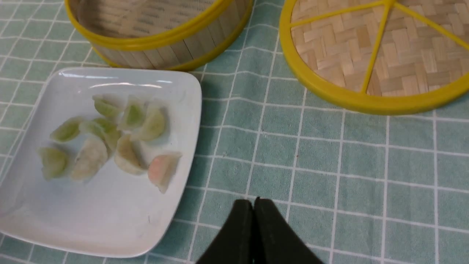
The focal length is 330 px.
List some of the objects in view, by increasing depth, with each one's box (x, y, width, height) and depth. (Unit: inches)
1. bamboo steamer basket: [279, 0, 190, 115]; 14.7 in
2. white plate: [0, 68, 202, 189]; 15.5 in
3. bamboo steamer basket: [65, 0, 188, 71]; 16.1 in
4. green dumpling: [37, 147, 32, 33]; 16.9 in
5. green dumpling: [117, 95, 28, 36]; 17.1 in
6. green dumpling: [49, 116, 35, 27]; 17.7 in
7. green dumpling: [92, 95, 29, 23]; 17.8 in

